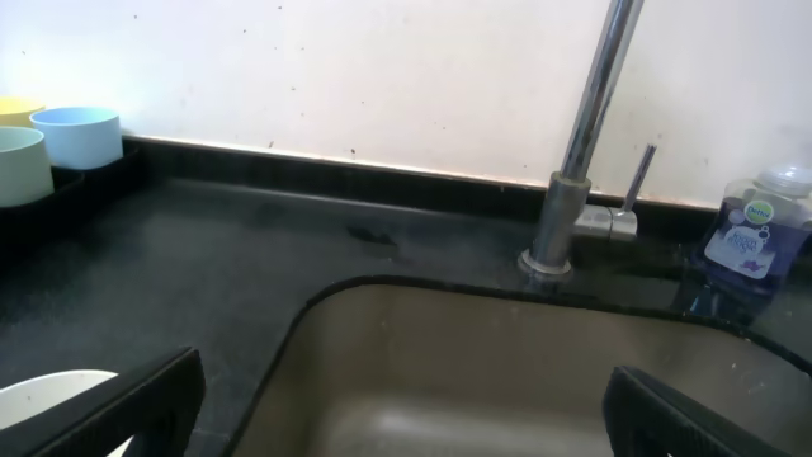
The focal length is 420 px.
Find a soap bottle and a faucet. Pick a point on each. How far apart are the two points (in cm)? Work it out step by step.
Soap bottle: at (745, 254), depth ≈ 41.3 cm
Faucet: at (571, 217), depth ≈ 38.7 cm
Gap across the image ≈ 18.9 cm
Depth gap = 41.3 − 38.7 = 2.6 cm
Total distance = √(gap across the image² + depth gap²) = √(18.9² + 2.6²) = 19.1 cm
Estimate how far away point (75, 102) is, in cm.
49.6
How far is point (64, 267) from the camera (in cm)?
35.4
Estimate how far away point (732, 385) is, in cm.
37.5
